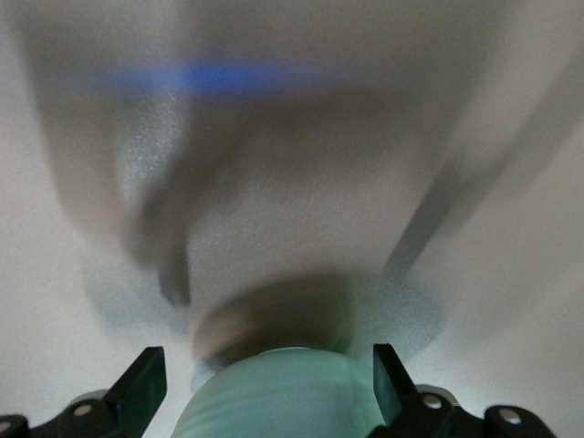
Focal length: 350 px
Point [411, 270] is 0.0 cm above the tabletop.
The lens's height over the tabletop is 9.7 cm.
